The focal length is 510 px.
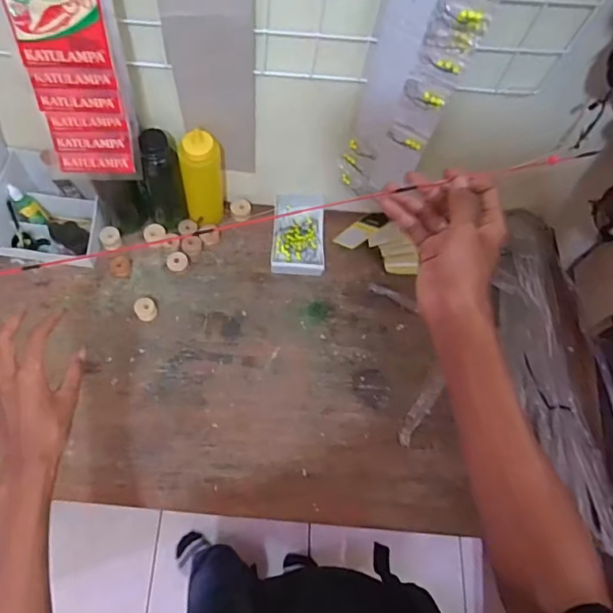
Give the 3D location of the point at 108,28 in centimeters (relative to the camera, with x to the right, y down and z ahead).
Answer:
(-21.1, -29.5, 51.1)

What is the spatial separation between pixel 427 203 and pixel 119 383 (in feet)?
1.663

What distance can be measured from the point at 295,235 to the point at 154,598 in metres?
1.012

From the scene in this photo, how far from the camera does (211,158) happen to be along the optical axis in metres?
0.711

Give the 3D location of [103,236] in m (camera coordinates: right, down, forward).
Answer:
(-0.330, -0.113, 0.787)

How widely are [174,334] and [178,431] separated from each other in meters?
0.147

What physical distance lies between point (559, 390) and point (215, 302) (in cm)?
51.2

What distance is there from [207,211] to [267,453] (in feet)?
1.273

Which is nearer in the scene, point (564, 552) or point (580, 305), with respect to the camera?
point (564, 552)

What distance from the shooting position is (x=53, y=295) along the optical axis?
77.4 centimetres

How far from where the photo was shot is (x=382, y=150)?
2.208ft

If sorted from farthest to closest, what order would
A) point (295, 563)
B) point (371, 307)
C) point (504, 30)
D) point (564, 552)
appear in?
point (295, 563) > point (371, 307) > point (504, 30) > point (564, 552)

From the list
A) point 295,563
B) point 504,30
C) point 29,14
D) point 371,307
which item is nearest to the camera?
point 29,14

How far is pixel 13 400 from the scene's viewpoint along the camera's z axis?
0.454m

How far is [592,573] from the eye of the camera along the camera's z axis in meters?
0.382

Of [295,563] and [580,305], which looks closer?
[580,305]

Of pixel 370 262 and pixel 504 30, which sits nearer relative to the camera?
pixel 504 30

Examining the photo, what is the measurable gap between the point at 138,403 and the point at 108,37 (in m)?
0.480

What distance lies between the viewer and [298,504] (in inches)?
27.43

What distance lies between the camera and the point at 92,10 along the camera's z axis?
1.615ft

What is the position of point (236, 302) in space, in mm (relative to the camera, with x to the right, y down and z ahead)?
(-113, -6, 794)

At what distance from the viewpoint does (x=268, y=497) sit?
691 millimetres

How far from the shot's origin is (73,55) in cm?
52.5
